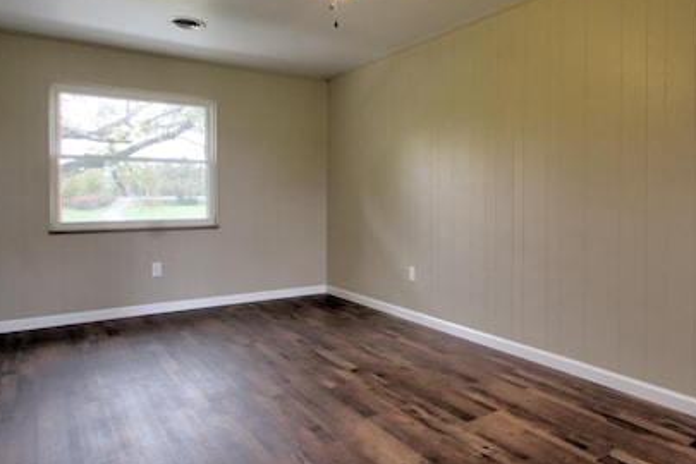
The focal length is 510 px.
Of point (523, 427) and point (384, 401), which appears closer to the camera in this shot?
point (523, 427)

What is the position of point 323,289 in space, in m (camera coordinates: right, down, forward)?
(-0.24, 0.64, 5.92)

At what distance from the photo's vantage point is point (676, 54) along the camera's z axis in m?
2.33

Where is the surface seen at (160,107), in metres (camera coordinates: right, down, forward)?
(-1.73, -1.19, 5.09)

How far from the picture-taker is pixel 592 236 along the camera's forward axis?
282 cm

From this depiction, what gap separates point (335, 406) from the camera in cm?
281

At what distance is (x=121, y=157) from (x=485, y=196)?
3.33 meters

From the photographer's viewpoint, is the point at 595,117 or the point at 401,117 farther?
the point at 401,117

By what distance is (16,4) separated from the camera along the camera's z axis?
12.6 feet

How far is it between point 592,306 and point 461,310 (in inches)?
48.4

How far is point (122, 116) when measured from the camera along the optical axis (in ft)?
16.2

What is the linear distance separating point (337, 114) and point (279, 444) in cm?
390

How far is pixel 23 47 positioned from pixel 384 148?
3.08 meters

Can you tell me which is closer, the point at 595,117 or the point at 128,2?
the point at 595,117

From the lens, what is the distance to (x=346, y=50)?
4.58 meters

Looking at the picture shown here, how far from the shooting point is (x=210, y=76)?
17.2 feet

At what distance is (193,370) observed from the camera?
3.52 meters

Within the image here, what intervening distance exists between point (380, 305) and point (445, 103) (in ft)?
6.68

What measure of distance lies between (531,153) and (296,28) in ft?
6.86

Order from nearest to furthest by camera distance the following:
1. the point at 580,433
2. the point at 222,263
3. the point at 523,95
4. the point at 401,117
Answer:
the point at 580,433 < the point at 523,95 < the point at 401,117 < the point at 222,263

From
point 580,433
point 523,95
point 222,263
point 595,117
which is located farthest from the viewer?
point 222,263

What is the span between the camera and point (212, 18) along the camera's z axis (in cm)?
388

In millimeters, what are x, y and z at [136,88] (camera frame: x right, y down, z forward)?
(-1893, -1328, 4952)
